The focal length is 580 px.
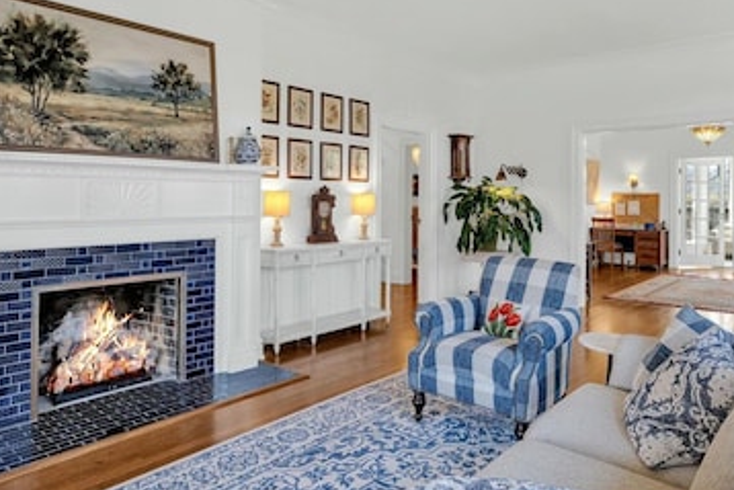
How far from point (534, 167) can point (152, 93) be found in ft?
14.3

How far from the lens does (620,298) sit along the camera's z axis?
7.34 m

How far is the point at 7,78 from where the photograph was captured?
309cm

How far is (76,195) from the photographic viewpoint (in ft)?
11.0

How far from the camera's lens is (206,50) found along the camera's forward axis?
3890 millimetres

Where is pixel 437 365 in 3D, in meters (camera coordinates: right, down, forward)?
(0.39, 0.64, 3.20)

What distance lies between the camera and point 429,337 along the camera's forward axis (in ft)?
10.9

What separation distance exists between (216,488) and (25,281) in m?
1.57

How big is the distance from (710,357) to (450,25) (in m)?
3.85

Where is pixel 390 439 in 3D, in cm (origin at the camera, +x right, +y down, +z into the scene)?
(13, 100, 313)

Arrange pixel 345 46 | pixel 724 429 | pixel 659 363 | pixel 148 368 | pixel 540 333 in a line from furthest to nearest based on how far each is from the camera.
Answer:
1. pixel 345 46
2. pixel 148 368
3. pixel 540 333
4. pixel 659 363
5. pixel 724 429

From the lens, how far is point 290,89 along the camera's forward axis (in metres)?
4.90

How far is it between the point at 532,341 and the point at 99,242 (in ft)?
8.23

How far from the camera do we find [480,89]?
6.93 metres

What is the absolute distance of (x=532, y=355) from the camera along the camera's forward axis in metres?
2.88

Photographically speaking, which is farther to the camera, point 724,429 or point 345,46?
point 345,46

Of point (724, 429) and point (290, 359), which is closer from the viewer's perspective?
point (724, 429)

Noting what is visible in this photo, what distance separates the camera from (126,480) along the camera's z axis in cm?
272

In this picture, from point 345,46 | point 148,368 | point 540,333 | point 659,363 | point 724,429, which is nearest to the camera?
point 724,429

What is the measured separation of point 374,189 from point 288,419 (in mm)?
2778

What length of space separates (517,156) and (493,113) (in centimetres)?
63

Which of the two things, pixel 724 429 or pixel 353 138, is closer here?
pixel 724 429

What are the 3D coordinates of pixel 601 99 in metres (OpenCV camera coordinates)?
(2.52, -1.56, 5.97)
